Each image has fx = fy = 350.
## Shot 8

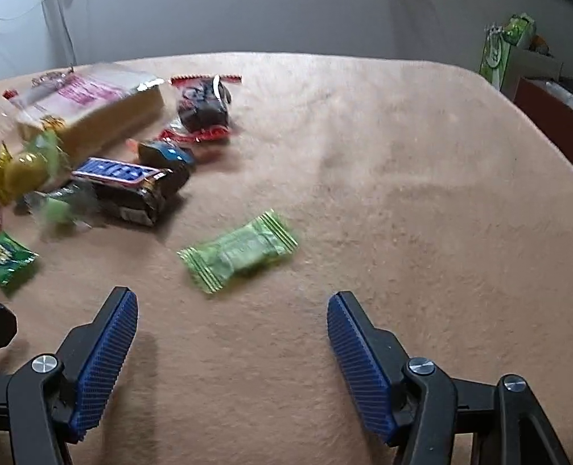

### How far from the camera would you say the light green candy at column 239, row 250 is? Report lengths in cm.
Approx. 14.8 cm

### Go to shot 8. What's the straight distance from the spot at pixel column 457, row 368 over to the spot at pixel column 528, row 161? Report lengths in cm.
Approx. 18.9 cm

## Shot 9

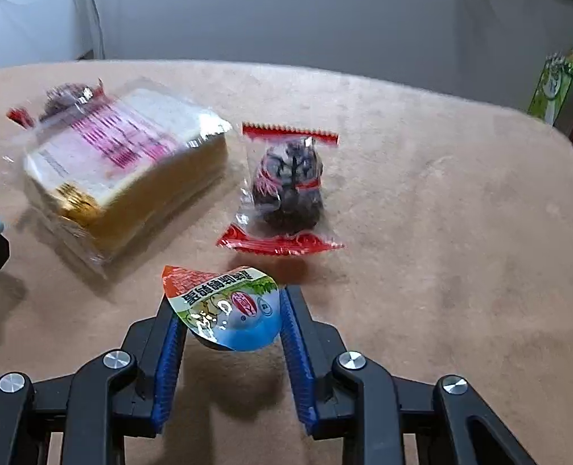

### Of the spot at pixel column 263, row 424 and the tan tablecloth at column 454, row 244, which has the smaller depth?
The spot at pixel column 263, row 424

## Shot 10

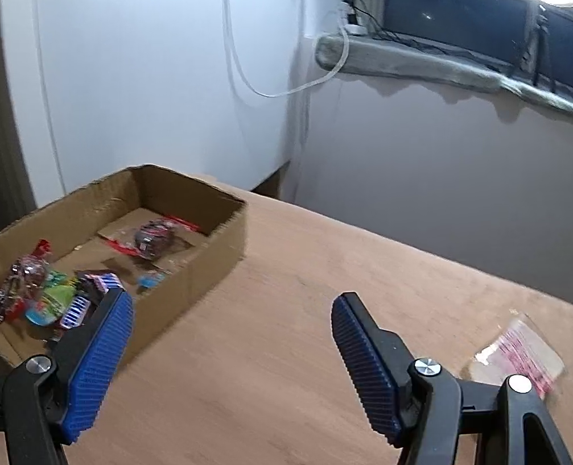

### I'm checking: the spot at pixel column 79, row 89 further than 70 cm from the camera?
No

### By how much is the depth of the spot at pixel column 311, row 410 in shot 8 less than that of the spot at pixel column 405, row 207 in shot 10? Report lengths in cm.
70.3 cm

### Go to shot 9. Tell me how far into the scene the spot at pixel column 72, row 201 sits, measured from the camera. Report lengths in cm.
Approx. 12.9 cm

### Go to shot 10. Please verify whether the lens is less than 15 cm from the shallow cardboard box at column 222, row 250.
No

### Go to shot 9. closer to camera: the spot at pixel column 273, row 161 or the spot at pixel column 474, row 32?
The spot at pixel column 273, row 161

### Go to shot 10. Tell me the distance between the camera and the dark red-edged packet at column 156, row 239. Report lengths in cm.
Approx. 32.4 cm

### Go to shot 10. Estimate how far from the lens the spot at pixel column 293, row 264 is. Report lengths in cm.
Approx. 36.7 cm

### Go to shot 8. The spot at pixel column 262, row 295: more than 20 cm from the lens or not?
No

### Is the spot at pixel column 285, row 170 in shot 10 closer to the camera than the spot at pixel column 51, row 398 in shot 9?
No

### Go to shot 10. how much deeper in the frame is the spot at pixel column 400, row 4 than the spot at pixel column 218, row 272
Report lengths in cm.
Approx. 84.8 cm

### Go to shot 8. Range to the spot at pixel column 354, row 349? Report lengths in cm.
Approx. 9.6 cm

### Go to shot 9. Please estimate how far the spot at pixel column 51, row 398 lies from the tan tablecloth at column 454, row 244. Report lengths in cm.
Approx. 19.1 cm

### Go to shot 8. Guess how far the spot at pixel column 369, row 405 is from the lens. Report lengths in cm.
Approx. 8.1 cm

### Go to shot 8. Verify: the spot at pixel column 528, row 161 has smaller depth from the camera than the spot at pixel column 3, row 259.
No

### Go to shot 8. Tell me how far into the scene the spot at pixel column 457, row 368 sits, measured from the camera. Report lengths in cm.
Approx. 11.5 cm

